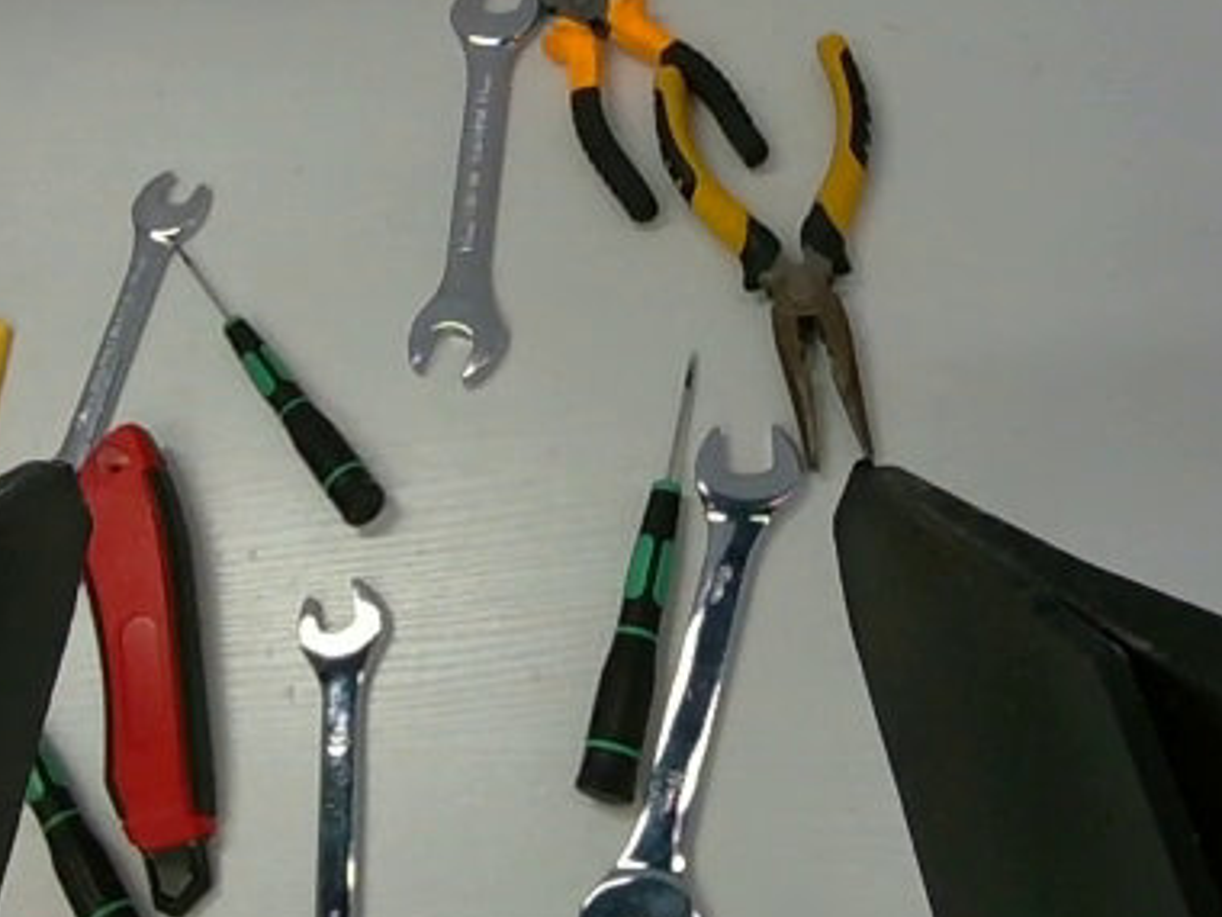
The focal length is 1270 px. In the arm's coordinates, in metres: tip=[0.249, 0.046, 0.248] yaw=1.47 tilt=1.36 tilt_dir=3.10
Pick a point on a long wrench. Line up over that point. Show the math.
Long wrench: pixel (471, 175)
Where the gripper would land: (676, 788)
Error right in the picture: about -0.060 m
Error up in the picture: about 0.222 m
Picture right, in the arm's axes = (cos(yaw), sin(yaw)) = (cos(1.47), sin(1.47)) = (0.101, 0.995)
Picture up, in the arm's axes = (-sin(yaw), cos(yaw)) = (-0.995, 0.101)
Move = error right * picture right + error up * picture up = -0.060 * (0.101, 0.995) + 0.222 * (-0.995, 0.101) = (-0.227, -0.037) m
Target = tip + move = (0.249, 0.046) + (-0.227, -0.037) = (0.022, 0.009) m
Length of the move = sqrt((-0.227)^2 + (-0.037)^2) = 0.230 m
Already lined up (within 0.02 m)? 0.230 >= 0.02, so no
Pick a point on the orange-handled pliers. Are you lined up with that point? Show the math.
Orange-handled pliers: pixel (641, 27)
Where the gripper would land: (676, 788)
Error right in the picture: about 0.009 m, ignoring height (the point only appears left of the landing spot because of the viewpoint)
Error up in the picture: about 0.272 m
Picture right, in the arm's axes = (cos(yaw), sin(yaw)) = (cos(1.47), sin(1.47)) = (0.101, 0.995)
Picture up, in the arm's axes = (-sin(yaw), cos(yaw)) = (-0.995, 0.101)
Move = error right * picture right + error up * picture up = 0.009 * (0.101, 0.995) + 0.272 * (-0.995, 0.101) = (-0.270, 0.036) m
Target = tip + move = (0.249, 0.046) + (-0.270, 0.036) = (-0.021, 0.082) m
Length of the move = sqrt((-0.270)^2 + 0.036^2) = 0.272 m
Lined up (within 0.02 m)? 0.272 >= 0.02, so no
